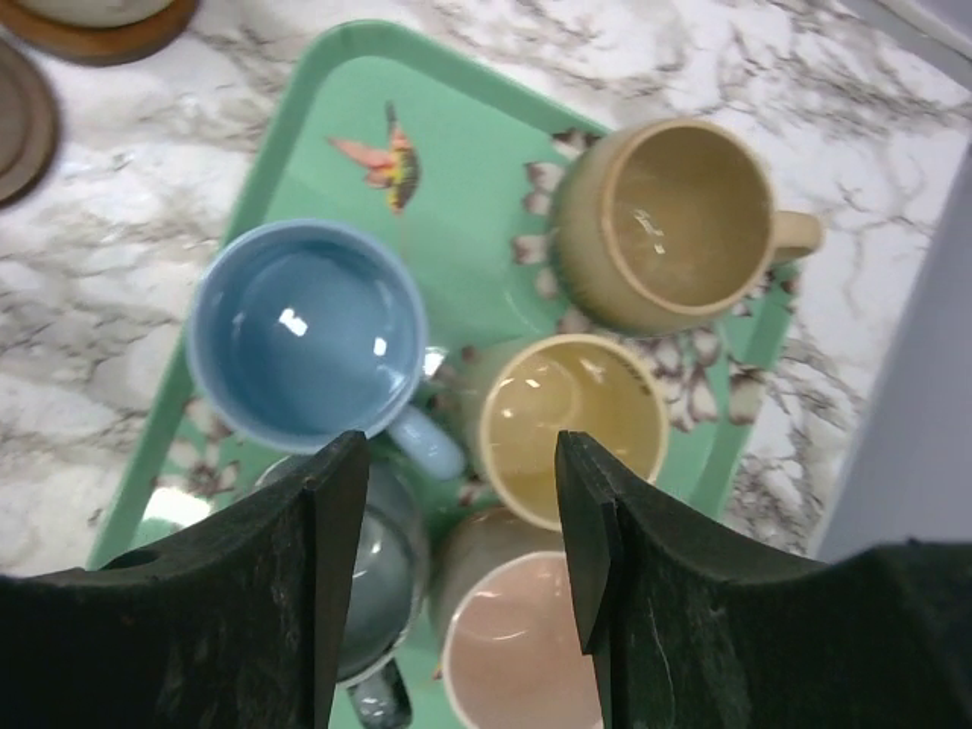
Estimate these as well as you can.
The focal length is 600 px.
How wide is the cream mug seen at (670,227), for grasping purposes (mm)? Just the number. 100
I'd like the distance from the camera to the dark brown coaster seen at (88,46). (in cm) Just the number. 28.0
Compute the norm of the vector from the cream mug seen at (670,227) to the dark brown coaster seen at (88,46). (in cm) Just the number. 30.3
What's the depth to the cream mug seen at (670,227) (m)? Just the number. 0.329
